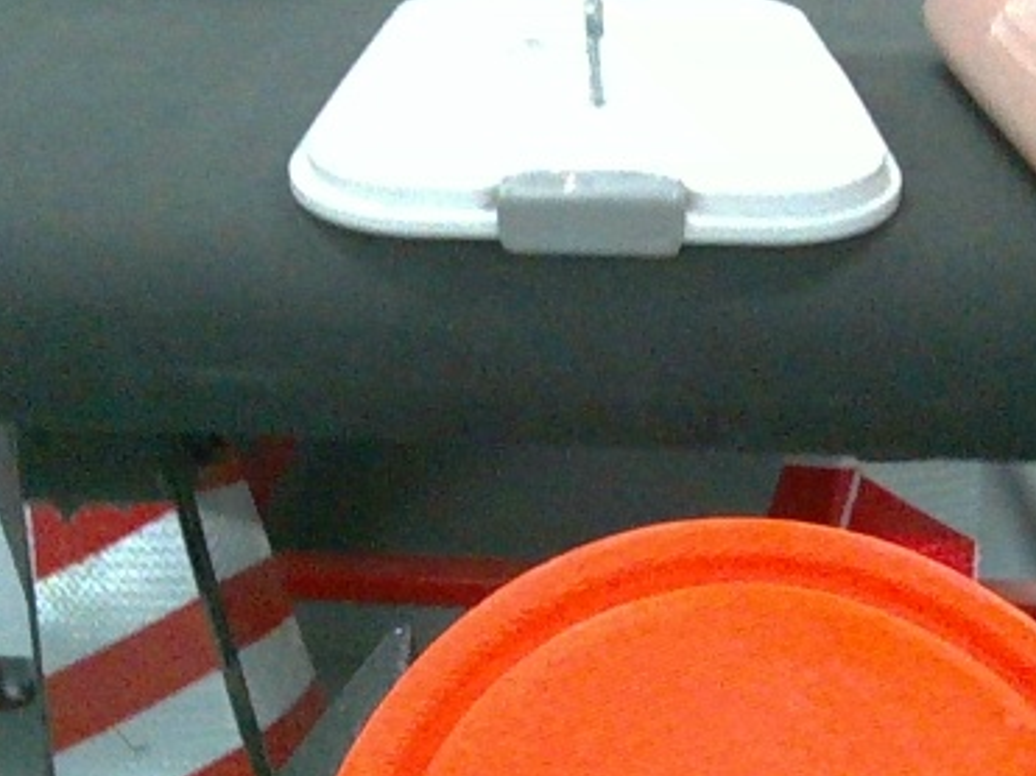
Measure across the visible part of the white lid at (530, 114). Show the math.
True size ~ 23.1 cm
Opposite edges: (331, 103), (880, 136)
Size in the image = sqrt((880 - 331)**2 + (136 - 103)**2) = 550 px
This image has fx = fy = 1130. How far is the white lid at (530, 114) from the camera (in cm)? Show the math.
Depth = focal length * true size / size in the image = 1130 * 23.1 / 550 = 47.5 cm
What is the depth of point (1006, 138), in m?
0.496
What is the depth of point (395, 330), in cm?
40.4
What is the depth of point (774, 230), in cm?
39.8
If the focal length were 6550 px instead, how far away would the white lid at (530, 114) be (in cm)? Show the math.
Depth = focal length * true size / size in the image = 6550 * 23.1 / 550 = 275.1 cm
